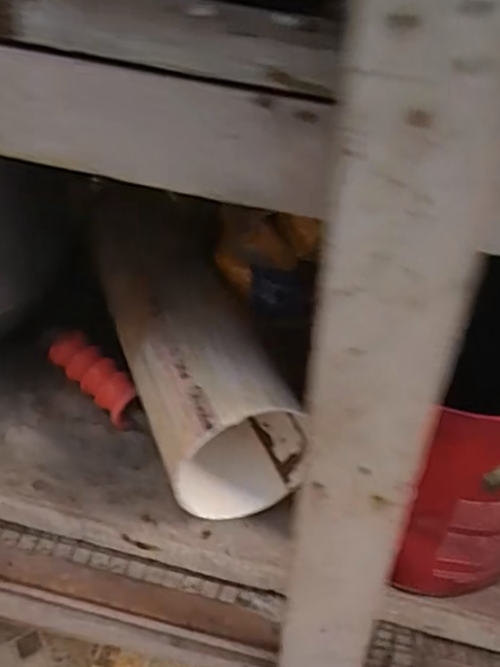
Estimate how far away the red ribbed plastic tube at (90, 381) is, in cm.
48.5
